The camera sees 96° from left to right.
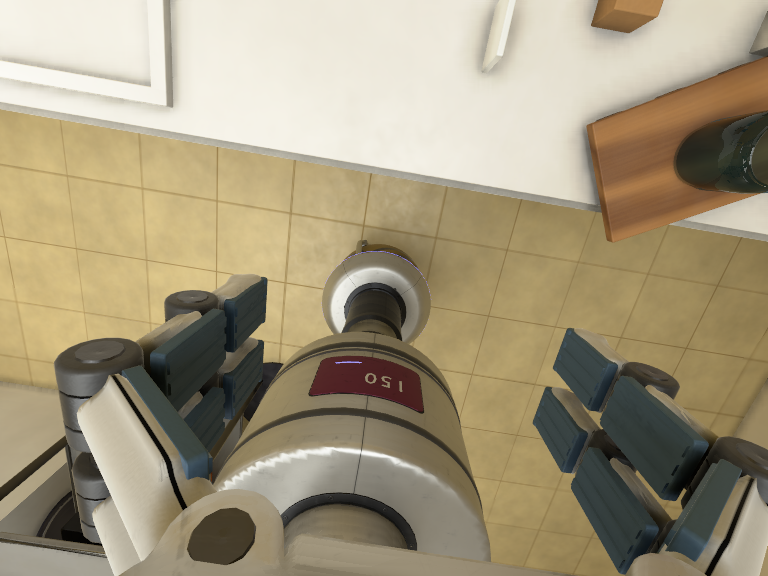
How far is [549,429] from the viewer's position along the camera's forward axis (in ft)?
0.461

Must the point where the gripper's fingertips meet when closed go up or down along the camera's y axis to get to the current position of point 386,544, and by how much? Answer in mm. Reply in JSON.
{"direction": "down", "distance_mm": 222}

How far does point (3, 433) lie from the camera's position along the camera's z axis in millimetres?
1443

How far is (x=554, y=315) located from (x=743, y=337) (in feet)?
2.755

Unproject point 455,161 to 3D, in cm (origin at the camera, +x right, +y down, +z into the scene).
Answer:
(9.9, -17.5, 48.0)

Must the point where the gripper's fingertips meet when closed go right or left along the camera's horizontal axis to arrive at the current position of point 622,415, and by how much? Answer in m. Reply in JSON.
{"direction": "right", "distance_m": 0.061}

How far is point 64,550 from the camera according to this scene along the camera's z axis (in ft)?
2.883

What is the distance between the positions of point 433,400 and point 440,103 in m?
0.398

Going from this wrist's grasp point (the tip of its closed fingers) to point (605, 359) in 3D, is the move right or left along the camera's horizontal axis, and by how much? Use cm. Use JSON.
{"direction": "right", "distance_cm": 6.4}

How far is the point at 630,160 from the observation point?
1.455ft

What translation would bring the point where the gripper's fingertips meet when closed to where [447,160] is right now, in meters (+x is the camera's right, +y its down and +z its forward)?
(0.078, -0.203, 0.334)

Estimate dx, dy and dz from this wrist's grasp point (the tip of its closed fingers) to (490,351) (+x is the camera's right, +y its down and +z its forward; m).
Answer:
(0.475, 0.262, 1.439)

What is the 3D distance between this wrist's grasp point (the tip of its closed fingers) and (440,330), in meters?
1.442

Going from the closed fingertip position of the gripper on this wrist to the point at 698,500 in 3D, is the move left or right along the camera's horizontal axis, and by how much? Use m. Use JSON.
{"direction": "right", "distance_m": 0.048}

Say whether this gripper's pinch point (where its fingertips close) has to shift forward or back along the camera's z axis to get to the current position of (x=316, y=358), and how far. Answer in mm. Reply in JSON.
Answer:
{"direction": "forward", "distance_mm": 373}

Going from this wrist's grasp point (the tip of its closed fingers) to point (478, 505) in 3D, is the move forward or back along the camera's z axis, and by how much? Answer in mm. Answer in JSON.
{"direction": "forward", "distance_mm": 243}

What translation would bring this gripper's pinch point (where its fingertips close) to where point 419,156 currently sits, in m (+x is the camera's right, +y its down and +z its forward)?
(0.039, -0.209, 0.333)

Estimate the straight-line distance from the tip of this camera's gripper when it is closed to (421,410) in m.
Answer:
0.313

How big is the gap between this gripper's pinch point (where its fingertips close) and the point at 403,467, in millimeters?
252

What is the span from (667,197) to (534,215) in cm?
97.3
